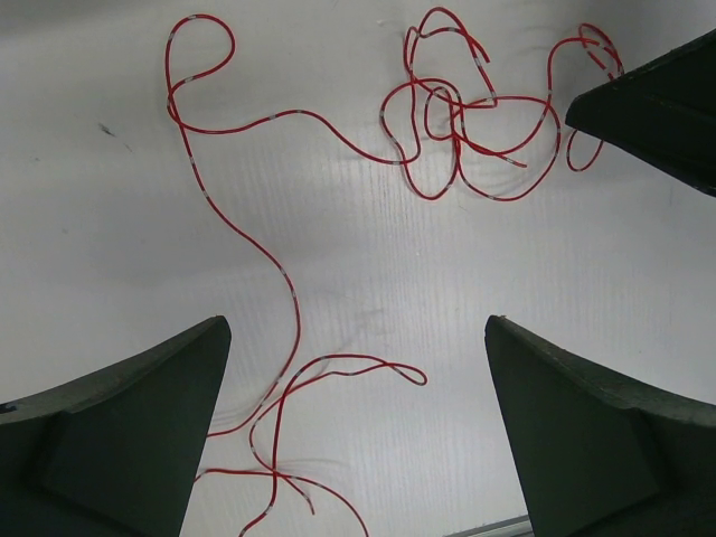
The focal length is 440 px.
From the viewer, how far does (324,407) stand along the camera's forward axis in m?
0.247

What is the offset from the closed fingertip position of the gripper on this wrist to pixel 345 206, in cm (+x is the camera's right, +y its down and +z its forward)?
(-0.6, -5.2, 7.2)

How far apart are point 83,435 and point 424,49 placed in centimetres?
20.8

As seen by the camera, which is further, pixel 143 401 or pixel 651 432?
pixel 143 401

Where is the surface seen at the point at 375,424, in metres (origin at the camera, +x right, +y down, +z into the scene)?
(0.009, 0.087, 0.256)

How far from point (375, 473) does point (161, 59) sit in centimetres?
24.6

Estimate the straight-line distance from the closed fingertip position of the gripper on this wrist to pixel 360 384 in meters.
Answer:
0.108

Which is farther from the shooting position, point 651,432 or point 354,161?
point 354,161

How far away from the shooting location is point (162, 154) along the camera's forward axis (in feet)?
0.661

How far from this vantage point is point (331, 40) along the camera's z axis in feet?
0.662

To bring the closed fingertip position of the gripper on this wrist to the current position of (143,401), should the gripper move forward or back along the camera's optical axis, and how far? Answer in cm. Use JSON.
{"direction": "back", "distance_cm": 5.7}

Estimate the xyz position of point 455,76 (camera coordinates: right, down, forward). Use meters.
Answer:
(0.047, -0.098, 0.215)

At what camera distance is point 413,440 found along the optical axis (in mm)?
263

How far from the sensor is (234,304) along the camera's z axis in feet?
0.735

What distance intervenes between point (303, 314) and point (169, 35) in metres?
0.143

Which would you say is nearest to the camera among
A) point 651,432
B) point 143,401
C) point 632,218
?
point 651,432

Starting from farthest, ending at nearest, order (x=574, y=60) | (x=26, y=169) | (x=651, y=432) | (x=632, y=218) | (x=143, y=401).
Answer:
(x=632, y=218), (x=574, y=60), (x=26, y=169), (x=143, y=401), (x=651, y=432)

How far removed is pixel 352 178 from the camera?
219 mm

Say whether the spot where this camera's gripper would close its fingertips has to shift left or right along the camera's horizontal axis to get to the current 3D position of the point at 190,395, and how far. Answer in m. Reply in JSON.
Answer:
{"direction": "left", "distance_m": 0.044}

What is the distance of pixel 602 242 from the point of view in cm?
25.2

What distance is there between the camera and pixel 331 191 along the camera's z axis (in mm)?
219

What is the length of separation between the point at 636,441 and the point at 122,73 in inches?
8.81

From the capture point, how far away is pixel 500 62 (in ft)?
0.714

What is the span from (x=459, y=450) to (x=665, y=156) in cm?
19.3

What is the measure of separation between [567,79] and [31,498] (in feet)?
0.858

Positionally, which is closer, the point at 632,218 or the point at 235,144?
the point at 235,144

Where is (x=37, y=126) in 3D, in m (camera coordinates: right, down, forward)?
(-0.141, -0.065, 0.190)
